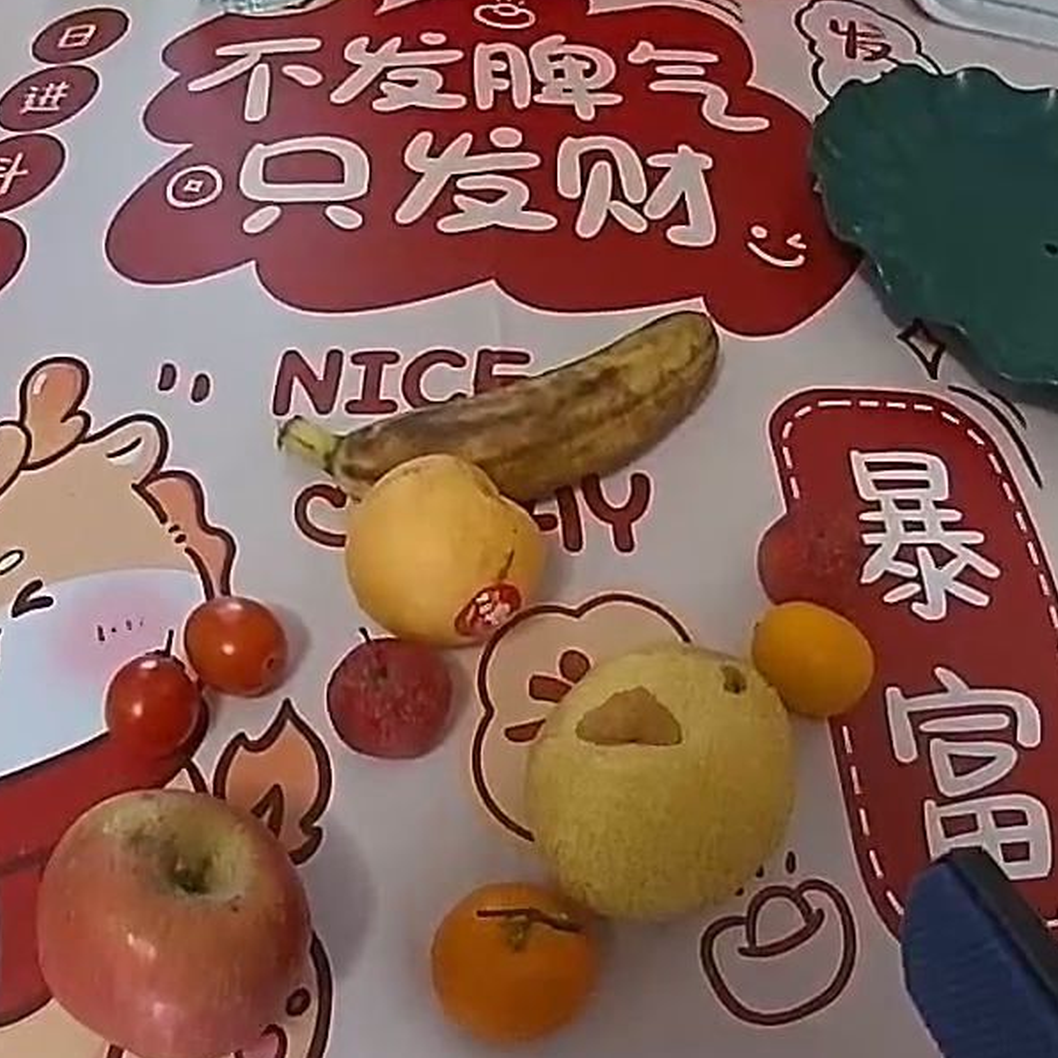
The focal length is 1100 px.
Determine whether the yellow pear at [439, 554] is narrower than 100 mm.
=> Yes.
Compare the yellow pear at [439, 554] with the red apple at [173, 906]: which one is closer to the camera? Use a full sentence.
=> Depth-wise, of the yellow pear at [439, 554] and the red apple at [173, 906], the nearer is the red apple.
